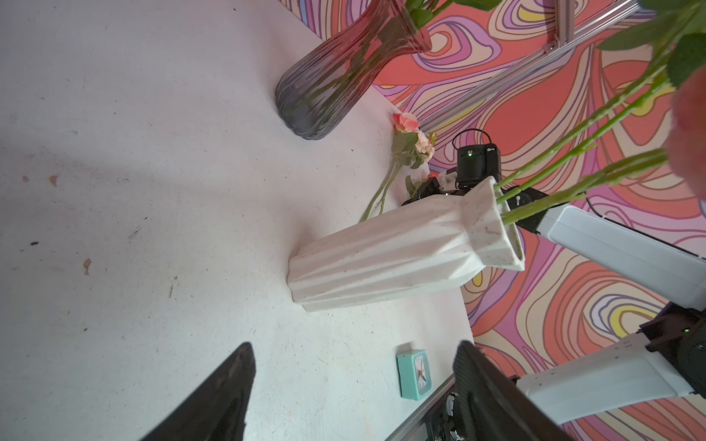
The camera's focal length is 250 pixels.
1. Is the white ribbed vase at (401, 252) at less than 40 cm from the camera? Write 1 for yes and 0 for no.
1
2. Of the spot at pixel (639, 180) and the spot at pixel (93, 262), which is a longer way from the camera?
spot at pixel (639, 180)
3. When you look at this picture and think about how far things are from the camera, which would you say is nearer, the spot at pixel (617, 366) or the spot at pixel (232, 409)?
spot at pixel (232, 409)
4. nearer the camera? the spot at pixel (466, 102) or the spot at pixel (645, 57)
spot at pixel (645, 57)
